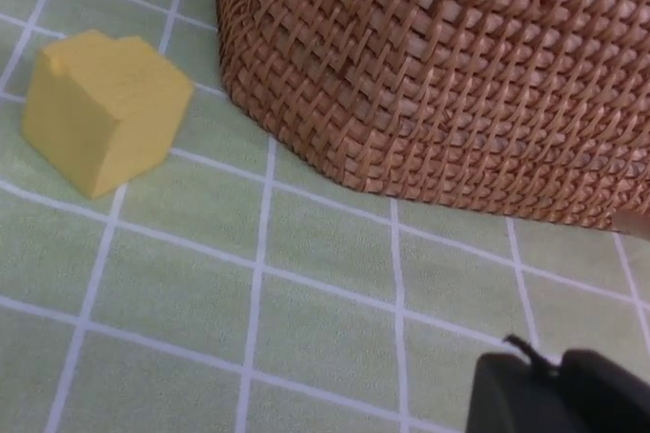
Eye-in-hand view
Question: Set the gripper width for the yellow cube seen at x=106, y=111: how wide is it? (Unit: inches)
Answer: 2.1 in.

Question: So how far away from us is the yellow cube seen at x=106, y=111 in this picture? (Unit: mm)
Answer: 245 mm.

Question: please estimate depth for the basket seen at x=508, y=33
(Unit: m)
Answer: 0.262 m.

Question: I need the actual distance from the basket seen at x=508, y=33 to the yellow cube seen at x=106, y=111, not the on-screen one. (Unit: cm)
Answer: 12.4 cm.

